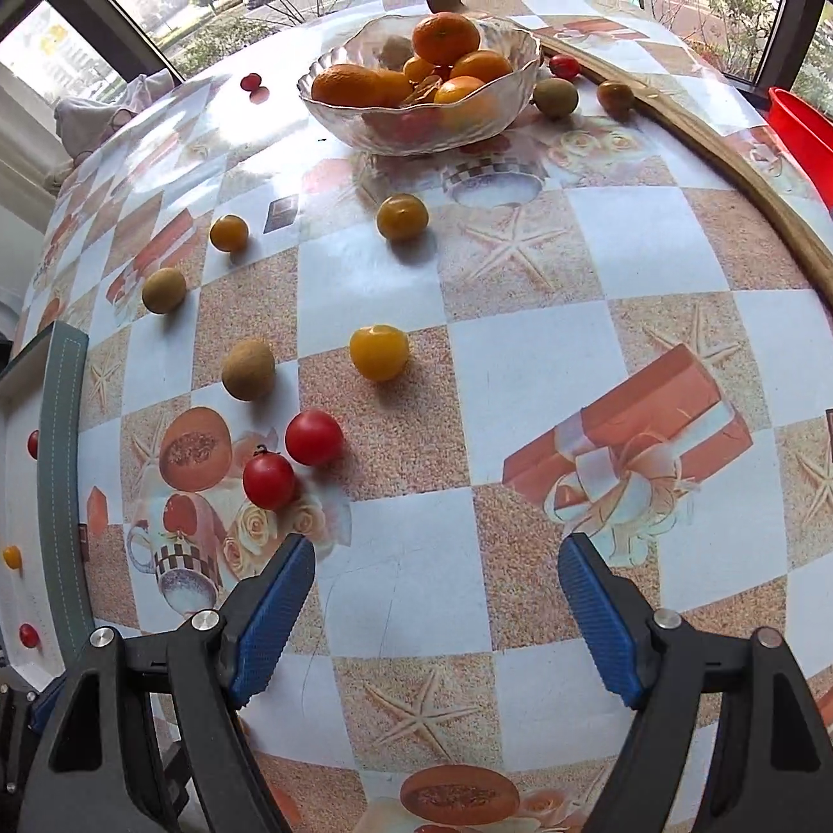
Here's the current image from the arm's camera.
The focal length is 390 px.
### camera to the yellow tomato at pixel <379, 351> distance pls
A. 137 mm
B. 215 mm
A

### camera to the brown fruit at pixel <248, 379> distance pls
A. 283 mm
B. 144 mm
B

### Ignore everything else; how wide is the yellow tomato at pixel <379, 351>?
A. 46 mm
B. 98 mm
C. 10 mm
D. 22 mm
D

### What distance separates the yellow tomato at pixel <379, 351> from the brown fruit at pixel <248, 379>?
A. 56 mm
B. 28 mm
A

